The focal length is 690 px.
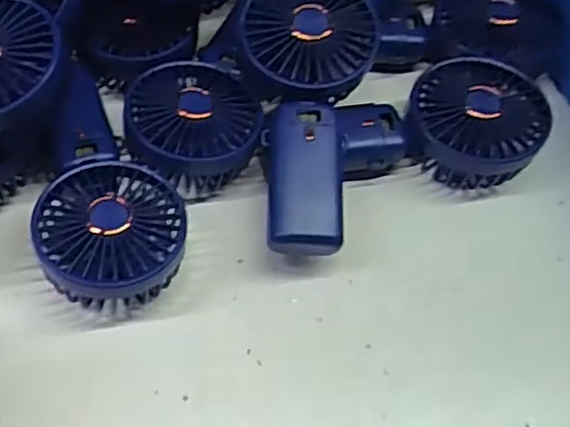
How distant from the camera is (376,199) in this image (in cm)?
46.6

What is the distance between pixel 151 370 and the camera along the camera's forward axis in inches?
14.84

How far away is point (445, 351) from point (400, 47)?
22.1cm

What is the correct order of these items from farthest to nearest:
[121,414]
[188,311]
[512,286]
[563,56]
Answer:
[563,56] → [512,286] → [188,311] → [121,414]

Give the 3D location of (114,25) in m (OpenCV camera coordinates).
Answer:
(-0.116, -0.128, 0.463)

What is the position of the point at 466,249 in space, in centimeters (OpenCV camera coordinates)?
(11.5, 2.4, 46.6)

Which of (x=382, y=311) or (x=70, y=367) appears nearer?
(x=70, y=367)

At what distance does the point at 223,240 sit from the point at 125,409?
12.2 cm

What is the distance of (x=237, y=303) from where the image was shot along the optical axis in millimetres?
409

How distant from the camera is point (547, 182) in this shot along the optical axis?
19.69 inches

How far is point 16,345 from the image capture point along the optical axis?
1.212 feet

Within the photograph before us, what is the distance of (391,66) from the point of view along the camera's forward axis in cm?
53.3

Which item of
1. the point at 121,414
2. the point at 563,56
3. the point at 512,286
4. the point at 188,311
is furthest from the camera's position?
the point at 563,56

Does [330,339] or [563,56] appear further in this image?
[563,56]

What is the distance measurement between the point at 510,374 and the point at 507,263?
78 millimetres

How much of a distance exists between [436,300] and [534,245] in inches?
3.04

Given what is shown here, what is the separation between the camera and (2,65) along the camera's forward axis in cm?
35.6

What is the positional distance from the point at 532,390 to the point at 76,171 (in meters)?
0.290

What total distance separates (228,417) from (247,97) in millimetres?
202

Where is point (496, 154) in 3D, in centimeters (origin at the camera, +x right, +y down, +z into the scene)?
(13.0, -3.6, 45.9)

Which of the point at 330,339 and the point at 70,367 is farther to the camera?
the point at 330,339

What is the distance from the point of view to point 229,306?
40.7 cm

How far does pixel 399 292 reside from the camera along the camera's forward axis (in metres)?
0.439
